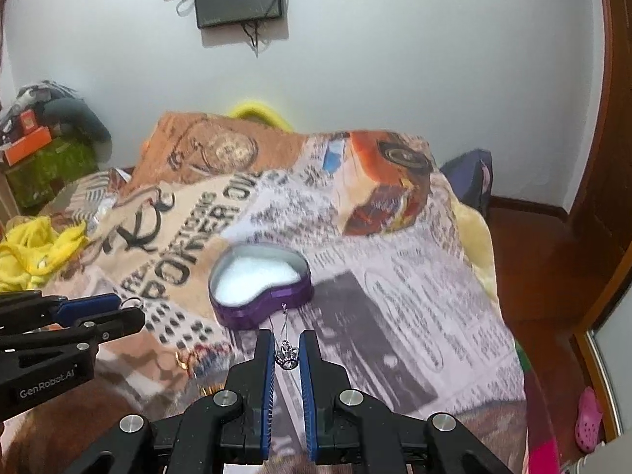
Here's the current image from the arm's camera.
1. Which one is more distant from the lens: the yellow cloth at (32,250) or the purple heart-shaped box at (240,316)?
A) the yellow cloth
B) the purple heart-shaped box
A)
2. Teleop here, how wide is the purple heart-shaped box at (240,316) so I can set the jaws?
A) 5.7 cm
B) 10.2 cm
B)
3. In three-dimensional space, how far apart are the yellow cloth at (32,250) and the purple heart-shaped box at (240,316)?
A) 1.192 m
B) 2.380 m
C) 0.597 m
C)
